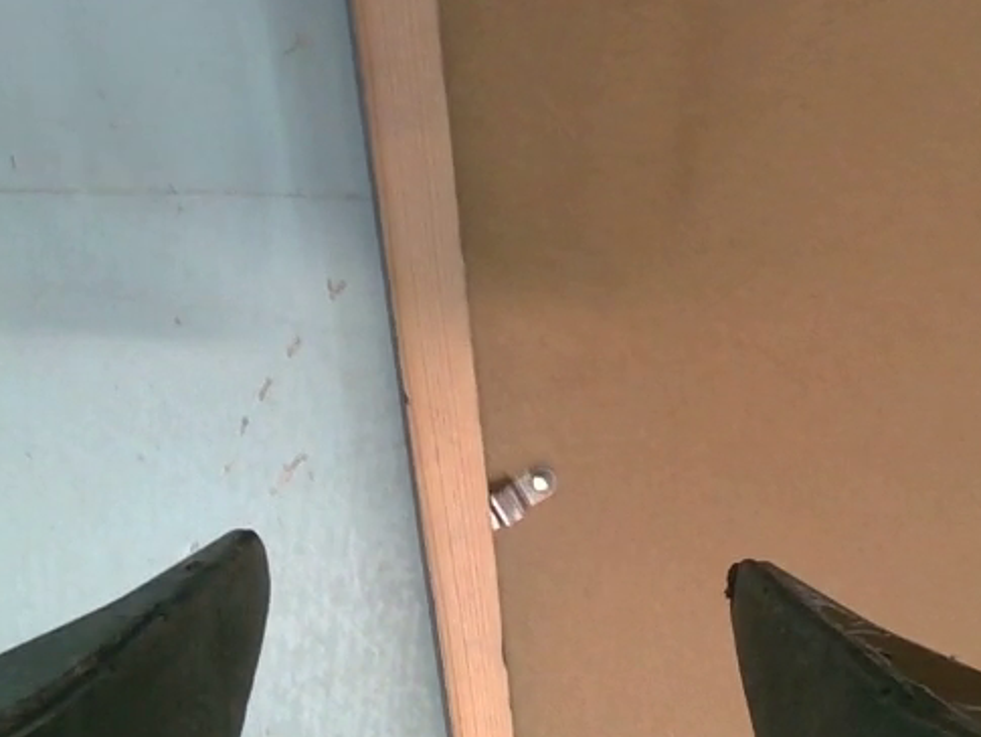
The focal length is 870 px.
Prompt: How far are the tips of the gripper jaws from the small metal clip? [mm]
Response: 51 millimetres

